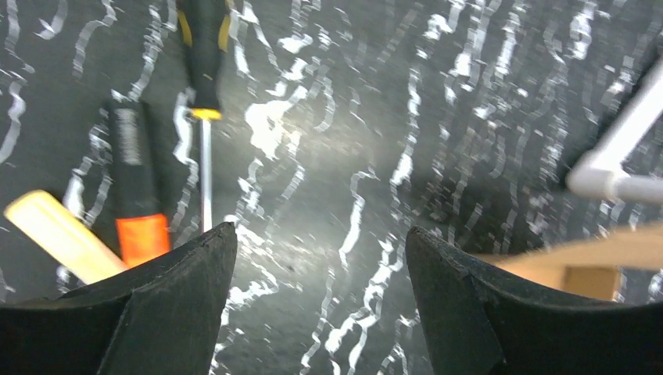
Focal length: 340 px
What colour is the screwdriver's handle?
Black with yellow accents
Are the jaws nearer the point at pixel column 616, row 169 or the point at pixel column 59, row 235?
the point at pixel column 59, row 235
What is the depth gap between the gripper fingertips and the screwdriver at pixel column 202, row 55, along the approach direction only, in inches?
approx. 4.5 inches
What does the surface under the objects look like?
It is a dark, marble-like surface with irregular white veins.
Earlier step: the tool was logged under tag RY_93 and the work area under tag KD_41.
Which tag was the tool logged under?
RY_93
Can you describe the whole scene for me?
Several tools and other items lie on a patterned tabletop, with a screwdriver and a few handle-like objects on the left. On the right there is an open cardboard-like container and a pale grey rounded object. Two dark gripper fingers reach in from the bottom edge.
